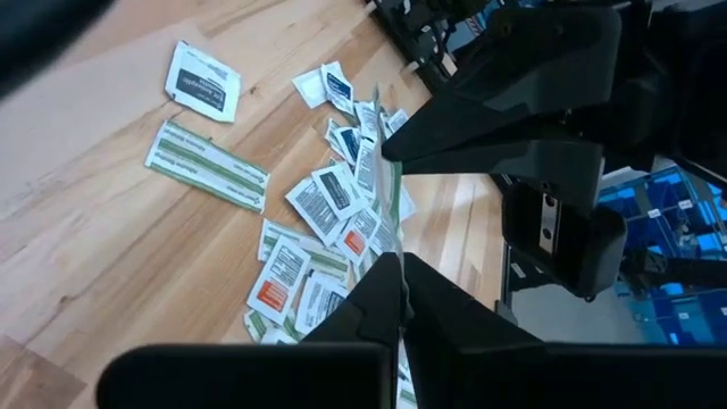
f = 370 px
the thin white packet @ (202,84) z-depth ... 280 mm
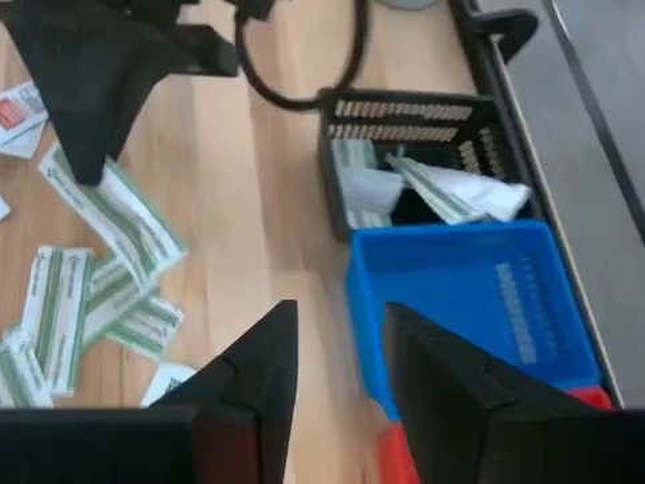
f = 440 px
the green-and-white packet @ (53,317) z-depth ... 259 mm
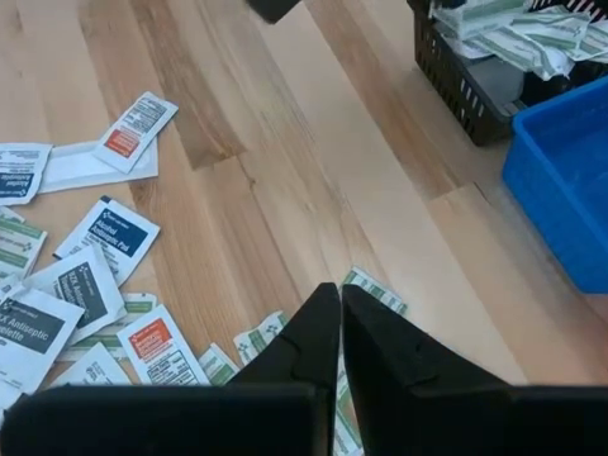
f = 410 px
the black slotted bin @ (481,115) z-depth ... 248 mm
